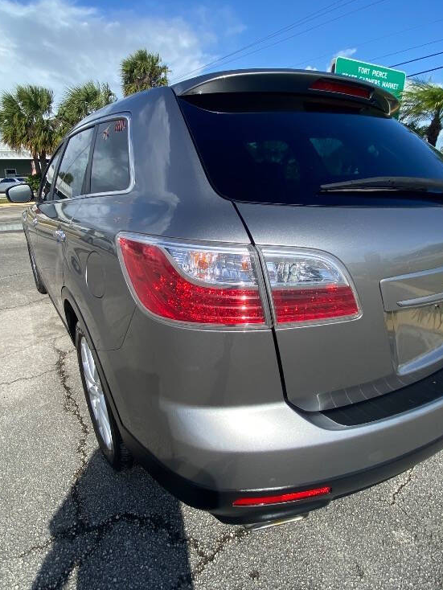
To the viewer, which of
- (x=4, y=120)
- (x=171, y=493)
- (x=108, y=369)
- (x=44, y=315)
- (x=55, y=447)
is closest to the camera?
(x=171, y=493)

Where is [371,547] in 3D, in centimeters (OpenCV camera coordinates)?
(63, 107, 166)

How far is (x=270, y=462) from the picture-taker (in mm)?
1153

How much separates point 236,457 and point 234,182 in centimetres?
86

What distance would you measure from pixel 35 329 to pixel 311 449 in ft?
10.9

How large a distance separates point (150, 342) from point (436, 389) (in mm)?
1083

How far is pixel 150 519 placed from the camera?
1.73 m

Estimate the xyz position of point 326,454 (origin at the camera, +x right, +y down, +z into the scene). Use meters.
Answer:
(0.32, 0.49, 1.19)

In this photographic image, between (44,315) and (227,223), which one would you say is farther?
(44,315)

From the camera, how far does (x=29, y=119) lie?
774 inches

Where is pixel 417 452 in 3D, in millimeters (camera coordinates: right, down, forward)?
(696, 557, 1394)

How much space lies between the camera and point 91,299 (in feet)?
5.43

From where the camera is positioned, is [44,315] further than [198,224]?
Yes

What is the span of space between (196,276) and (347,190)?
60 cm

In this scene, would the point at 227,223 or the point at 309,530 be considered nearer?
the point at 227,223

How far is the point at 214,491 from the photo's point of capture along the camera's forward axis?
3.88 ft

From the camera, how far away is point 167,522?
1726 millimetres

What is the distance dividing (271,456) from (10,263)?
648 centimetres

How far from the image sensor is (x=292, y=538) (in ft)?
5.53

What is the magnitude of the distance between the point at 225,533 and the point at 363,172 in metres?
1.64

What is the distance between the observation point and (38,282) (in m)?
4.43

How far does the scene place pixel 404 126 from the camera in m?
2.07

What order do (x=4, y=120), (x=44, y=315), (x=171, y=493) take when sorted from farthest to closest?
(x=4, y=120) > (x=44, y=315) > (x=171, y=493)
